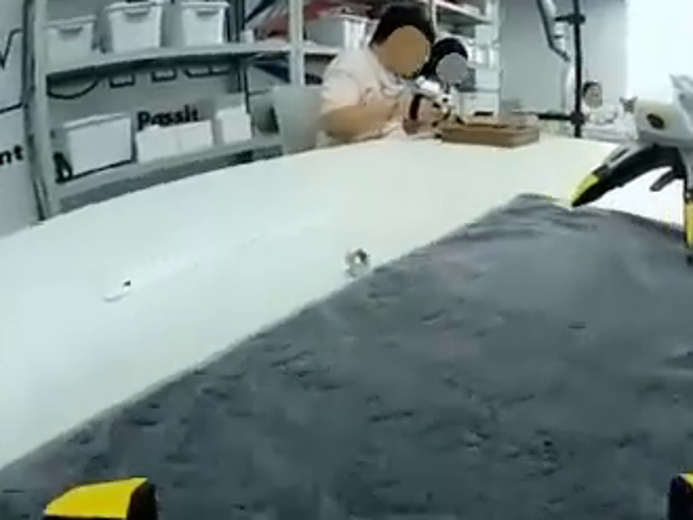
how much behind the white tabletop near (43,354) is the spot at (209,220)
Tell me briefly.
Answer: Roughly 33.3 centimeters.
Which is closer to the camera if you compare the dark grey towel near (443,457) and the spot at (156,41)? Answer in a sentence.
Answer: The dark grey towel near (443,457) sits closer.
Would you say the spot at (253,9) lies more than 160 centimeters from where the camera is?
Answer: yes
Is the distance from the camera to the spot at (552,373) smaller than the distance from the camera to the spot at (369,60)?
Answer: yes
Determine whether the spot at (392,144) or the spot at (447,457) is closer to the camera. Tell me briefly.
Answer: The spot at (447,457).
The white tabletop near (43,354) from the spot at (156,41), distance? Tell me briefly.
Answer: Looks like 205.5 centimeters.
